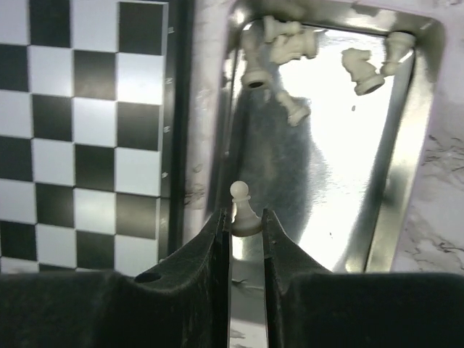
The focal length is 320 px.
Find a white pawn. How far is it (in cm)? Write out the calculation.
Position in the image: (247, 222)
Endpoints: (241, 181), (247, 235)
Size in pixels = sqrt((247 - 241)^2 + (235 - 181)^2) = 54 px
Actual size ≈ 2.5 cm
Depth = focal length * actual size / size in pixels = 320 * 2.5 / 54 = 14.8 cm
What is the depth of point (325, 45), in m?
0.21
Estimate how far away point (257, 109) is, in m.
0.22
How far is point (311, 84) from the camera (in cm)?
21.1
